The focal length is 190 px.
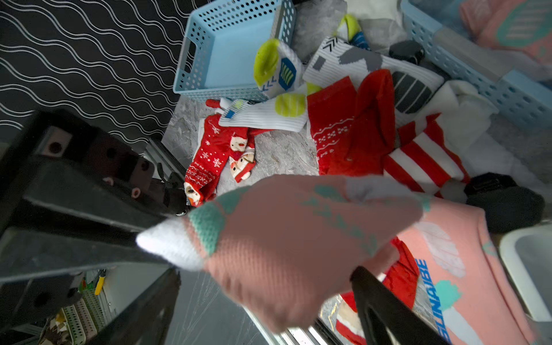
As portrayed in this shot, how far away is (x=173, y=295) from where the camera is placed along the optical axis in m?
0.091

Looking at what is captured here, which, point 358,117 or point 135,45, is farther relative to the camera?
point 135,45

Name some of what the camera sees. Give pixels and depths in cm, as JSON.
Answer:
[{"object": "pink lettered sock", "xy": [448, 269], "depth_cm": 20.8}]

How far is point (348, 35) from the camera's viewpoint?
1.074 feet

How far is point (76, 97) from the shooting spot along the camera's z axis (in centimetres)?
50.9

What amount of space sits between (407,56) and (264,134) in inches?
10.69

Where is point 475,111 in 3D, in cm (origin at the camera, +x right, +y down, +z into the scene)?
(25.6, -6.6, 23.7)

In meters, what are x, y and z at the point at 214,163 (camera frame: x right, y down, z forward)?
(-0.132, -0.012, 0.478)

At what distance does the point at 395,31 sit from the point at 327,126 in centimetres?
19.4

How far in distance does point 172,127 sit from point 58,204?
1.990 feet

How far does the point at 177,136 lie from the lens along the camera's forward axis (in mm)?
609

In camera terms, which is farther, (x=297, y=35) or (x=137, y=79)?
(x=137, y=79)

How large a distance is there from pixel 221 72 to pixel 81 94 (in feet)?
1.229

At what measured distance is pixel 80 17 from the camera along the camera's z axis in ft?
1.481

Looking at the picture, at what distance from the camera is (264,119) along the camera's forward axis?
0.370m

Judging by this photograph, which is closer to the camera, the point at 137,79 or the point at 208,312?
the point at 208,312

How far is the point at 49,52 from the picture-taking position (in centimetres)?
44.2

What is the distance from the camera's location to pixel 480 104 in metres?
0.237
